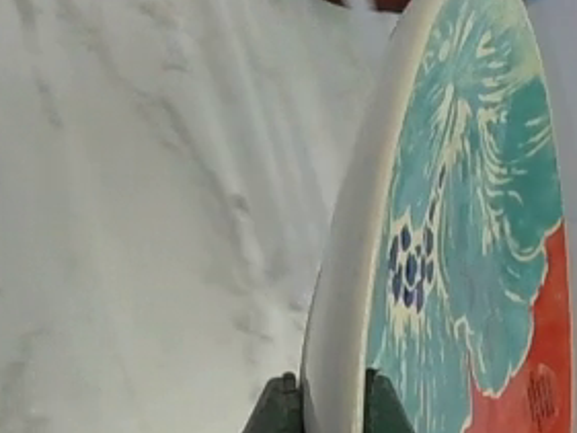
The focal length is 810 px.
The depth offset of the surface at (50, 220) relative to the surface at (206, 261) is -7.1 centimetres.
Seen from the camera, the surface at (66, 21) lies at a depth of 38.5 centimetres.
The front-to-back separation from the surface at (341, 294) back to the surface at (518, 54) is 9.8 centimetres.
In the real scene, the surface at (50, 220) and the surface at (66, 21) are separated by 9.8 centimetres, point to point.
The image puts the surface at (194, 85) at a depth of 44.6 centimetres.
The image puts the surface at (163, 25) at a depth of 43.8 centimetres.
